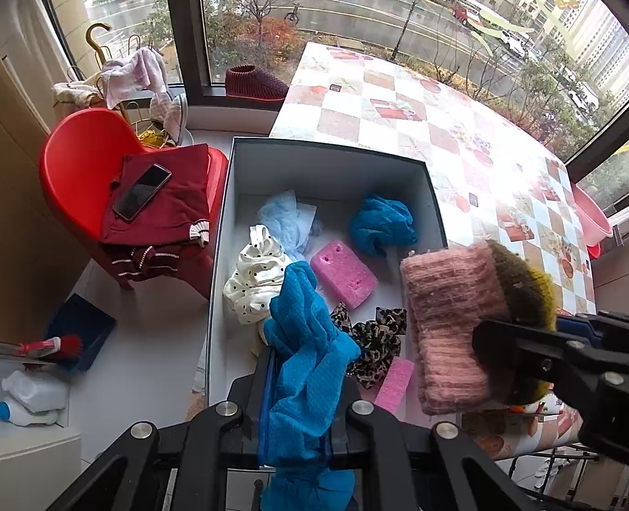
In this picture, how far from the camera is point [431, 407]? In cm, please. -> approx. 10 centimetres
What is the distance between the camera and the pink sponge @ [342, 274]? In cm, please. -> approx. 29 centimetres
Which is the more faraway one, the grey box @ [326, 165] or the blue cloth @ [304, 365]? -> the grey box
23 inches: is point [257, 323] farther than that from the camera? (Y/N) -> N
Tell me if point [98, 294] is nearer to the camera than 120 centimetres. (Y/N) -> Y
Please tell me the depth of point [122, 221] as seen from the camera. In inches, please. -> approx. 21 inches
